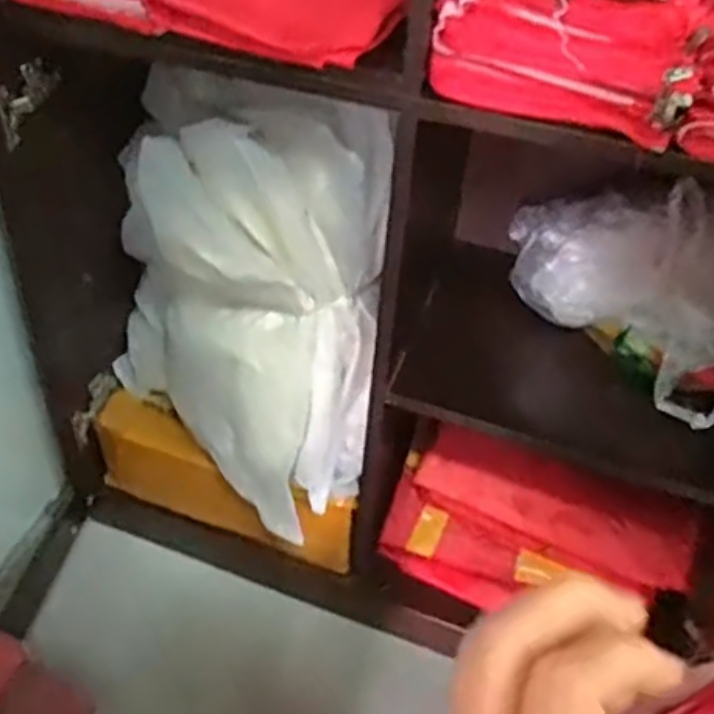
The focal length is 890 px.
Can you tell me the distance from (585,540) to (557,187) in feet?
1.40

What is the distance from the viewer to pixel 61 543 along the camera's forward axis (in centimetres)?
122.2

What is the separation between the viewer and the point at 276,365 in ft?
3.23

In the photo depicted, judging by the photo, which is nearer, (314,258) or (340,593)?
(314,258)

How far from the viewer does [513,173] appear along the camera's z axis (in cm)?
106.6

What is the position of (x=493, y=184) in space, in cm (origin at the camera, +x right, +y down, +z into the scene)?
(16.6, -21.0, 108.5)

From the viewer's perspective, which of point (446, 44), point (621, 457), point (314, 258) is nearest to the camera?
point (446, 44)

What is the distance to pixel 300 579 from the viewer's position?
48.81 inches

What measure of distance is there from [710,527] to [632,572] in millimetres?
105

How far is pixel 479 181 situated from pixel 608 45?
0.47m

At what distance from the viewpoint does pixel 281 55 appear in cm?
69.3

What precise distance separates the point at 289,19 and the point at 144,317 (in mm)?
562

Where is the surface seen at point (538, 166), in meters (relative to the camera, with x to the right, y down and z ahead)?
(0.212, -0.224, 1.044)

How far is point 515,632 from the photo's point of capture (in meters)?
0.23

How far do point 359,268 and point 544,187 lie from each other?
274mm

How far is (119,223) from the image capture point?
1109 millimetres

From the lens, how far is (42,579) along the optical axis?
1.18 metres

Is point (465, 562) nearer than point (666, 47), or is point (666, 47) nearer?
point (666, 47)

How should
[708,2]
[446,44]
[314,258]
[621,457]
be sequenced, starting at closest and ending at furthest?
[708,2]
[446,44]
[314,258]
[621,457]

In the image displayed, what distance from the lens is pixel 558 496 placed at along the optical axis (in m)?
1.12

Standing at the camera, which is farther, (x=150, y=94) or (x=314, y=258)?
(x=150, y=94)

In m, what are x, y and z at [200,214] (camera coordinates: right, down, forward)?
(-0.161, -0.147, 0.899)

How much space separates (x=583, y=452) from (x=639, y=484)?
0.07 m
